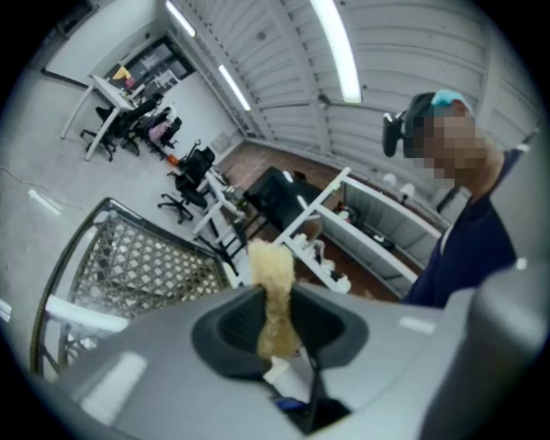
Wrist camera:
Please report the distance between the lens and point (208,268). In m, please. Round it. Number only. 0.5
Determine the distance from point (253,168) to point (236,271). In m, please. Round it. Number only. 2.3
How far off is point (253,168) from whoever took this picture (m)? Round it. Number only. 3.0
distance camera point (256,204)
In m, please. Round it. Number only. 1.7
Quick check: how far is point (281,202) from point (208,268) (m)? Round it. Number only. 1.2
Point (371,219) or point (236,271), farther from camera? point (236,271)
